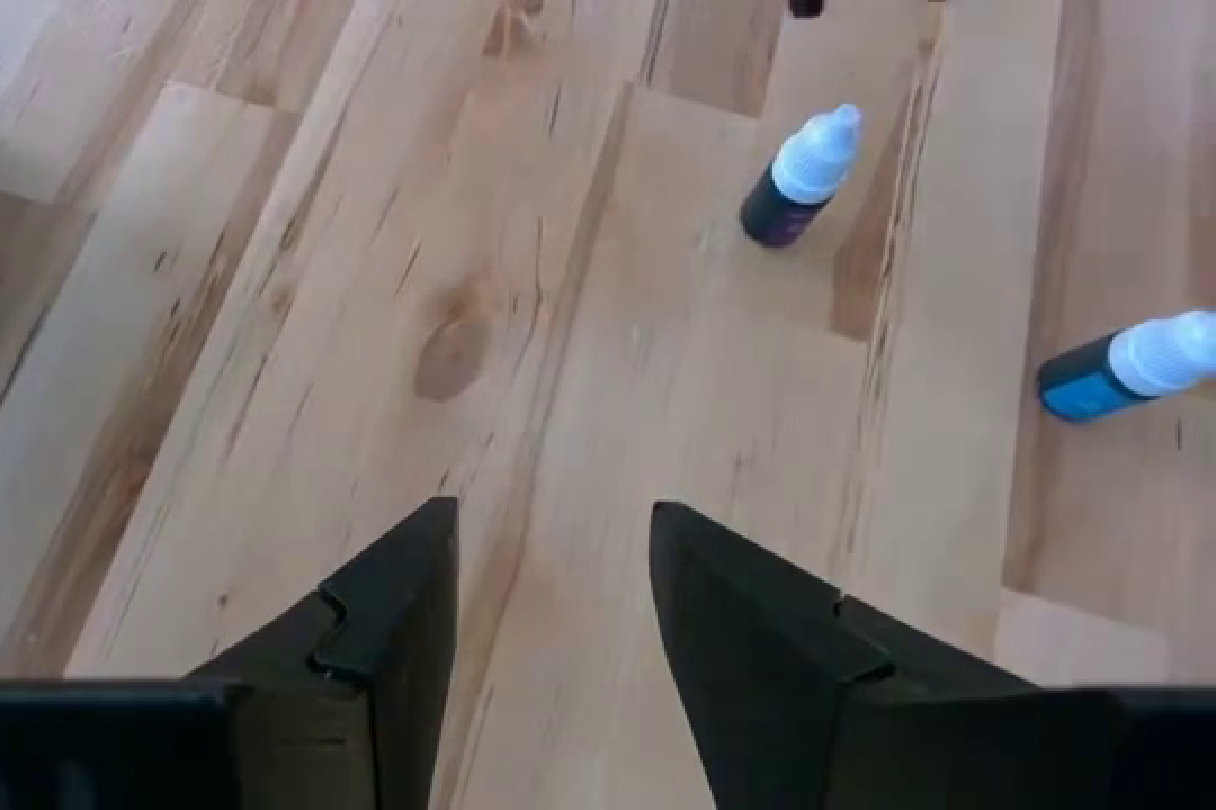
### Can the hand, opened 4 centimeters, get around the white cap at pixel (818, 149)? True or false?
True.

